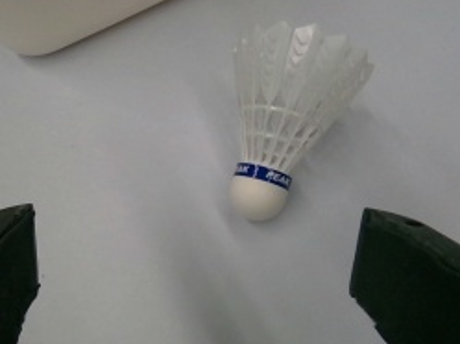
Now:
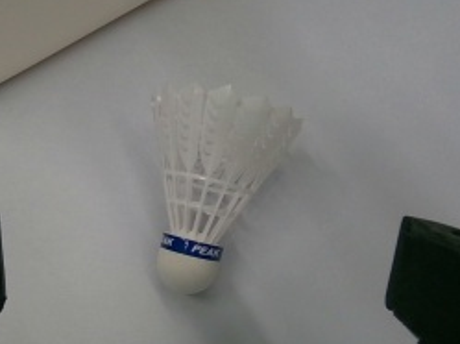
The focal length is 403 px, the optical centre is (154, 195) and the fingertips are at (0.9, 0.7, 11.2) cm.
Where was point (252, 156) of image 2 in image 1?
[328, 92]
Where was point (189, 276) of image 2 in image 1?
[261, 201]
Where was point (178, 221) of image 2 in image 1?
[253, 151]
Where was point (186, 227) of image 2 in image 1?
[261, 156]
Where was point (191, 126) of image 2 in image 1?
[275, 62]
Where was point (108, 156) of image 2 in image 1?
[181, 105]
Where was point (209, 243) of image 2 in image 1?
[282, 171]
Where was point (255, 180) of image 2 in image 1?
[327, 117]
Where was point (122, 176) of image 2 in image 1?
[194, 123]
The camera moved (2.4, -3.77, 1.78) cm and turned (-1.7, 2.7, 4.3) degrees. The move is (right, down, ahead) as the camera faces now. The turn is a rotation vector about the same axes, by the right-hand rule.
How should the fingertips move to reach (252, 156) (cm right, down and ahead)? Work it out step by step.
In image 1: (328, 92)
Lens distortion: small
With the camera's turn undone = (328, 92) rotated by (1.7, -2.7, -4.3) degrees = (299, 69)
Shift in y = 69 - 156 = -87 px
Pixels from centre = 69 - 195 = -126 px
Depth = (focal length * move down - pixels from centre * move ahead) / shift = (403 * (-3.77) - (-126) * 1.78) / (-87) = (-1519.31 - (-224.28)) / (-87) = -1295.03 / (-87) = 14.9 cm
Right of the camera = (x - centre x) * depth / focal length = (252 - 154) * 14.9 / 403 = 3.6 cm
Down from the camera = (y - centre y) * depth / focal length = (156 - 195) * 14.9 / 403 = -1.4 cm
Offset = (right, down, depth) - fingertips = (3.6, -1.4, 14.9) - (0.9, 0.7, 11.2) = (2.7, -2.1, 3.7) cm
Between the fingers? no
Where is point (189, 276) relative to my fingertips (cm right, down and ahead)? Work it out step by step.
In image 1: (261, 201)
Lens distortion: small
With the camera's turn undone = (261, 201) rotated by (1.7, -2.7, -4.3) degrees = (241, 182)
Shift in y = 182 - 276 = -94 px
Pixels from centre = 182 - 195 = -13 px
Depth = (focal length * move down - pixels from centre * move ahead) / shift = (403 * (-3.77) - (-13) * 1.78) / (-94) = (-1519.31 - (-23.14)) / (-94) = -1496.17 / (-94) = 15.9 cm
Right of the camera = (x - centre x) * depth / focal length = (189 - 154) * 15.9 / 403 = 1.4 cm
Down from the camera = (y - centre y) * depth / focal length = (276 - 195) * 15.9 / 403 = 3.2 cm
Offset = (right, down, depth) - fingertips = (1.4, 3.2, 15.9) - (0.9, 0.7, 11.2) = (0.5, 2.5, 4.7) cm
Between the fingers? no
